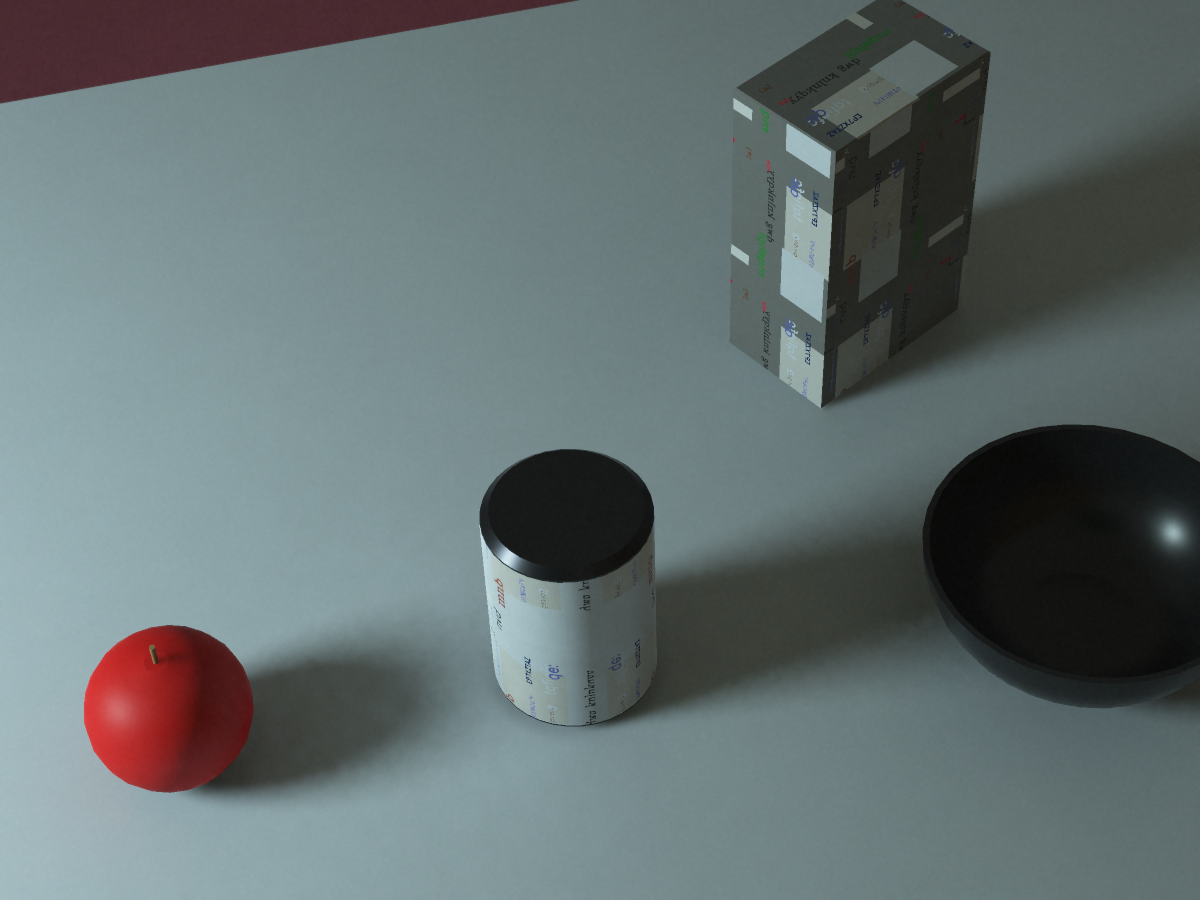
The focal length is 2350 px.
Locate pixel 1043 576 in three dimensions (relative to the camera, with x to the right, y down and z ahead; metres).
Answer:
(0.206, 0.059, 1.093)

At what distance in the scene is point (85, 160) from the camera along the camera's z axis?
4.332ft

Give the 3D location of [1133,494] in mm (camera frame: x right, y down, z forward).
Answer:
(248, 21, 1093)

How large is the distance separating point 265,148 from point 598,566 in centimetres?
45.5

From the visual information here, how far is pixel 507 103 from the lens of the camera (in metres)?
1.34

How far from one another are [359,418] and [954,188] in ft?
1.04

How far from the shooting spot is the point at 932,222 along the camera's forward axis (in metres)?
1.15

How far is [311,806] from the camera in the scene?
1.02 metres

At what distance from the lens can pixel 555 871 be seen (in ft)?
3.27

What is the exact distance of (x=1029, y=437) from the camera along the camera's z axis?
1.08m

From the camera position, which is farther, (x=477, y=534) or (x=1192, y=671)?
(x=477, y=534)

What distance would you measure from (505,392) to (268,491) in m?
0.13

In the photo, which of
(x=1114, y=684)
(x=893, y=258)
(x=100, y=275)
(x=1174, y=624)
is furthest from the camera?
(x=100, y=275)

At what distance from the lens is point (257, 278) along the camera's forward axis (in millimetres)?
1251

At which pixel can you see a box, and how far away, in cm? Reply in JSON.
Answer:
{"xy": [853, 195], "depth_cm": 108.2}

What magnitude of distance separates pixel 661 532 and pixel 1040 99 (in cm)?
38.5

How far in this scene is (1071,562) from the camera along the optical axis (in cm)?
109.7

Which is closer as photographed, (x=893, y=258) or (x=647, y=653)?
(x=647, y=653)
